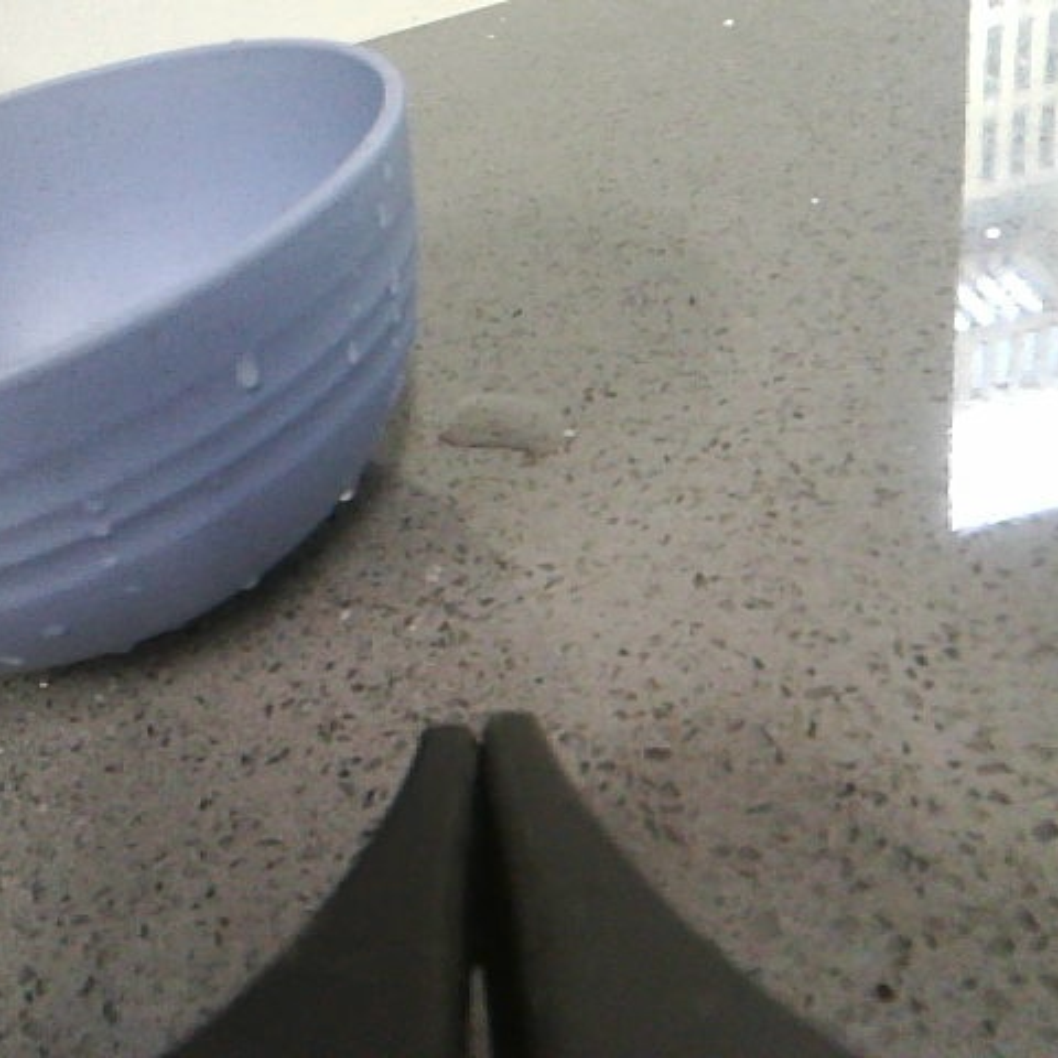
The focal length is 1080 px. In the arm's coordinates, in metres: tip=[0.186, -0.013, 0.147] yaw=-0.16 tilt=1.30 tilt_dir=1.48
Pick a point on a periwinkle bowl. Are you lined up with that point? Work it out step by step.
Periwinkle bowl: pixel (80, 353)
Where the gripper would land if lowered vertically: (553, 953)
Offset right in the picture: about -0.036 m
Offset up in the picture: about 0.037 m
Picture right, in the arm's axes = (cos(yaw), sin(yaw)) = (cos(-0.16), sin(-0.16)) = (0.987, -0.159)
Picture up, in the arm's axes = (-sin(yaw), cos(yaw)) = (0.159, 0.987)
Move = offset right * picture right + offset up * picture up = -0.036 * (0.987, -0.159) + 0.037 * (0.159, 0.987) = (-0.030, 0.042) m
Target = tip + move = (0.186, -0.013) + (-0.030, 0.042) = (0.156, 0.029) m
Distance to move = sqrt((-0.030)^2 + 0.042^2) = 0.052 m
Lined up (within 0.02 m)? 0.052 >= 0.02, so no
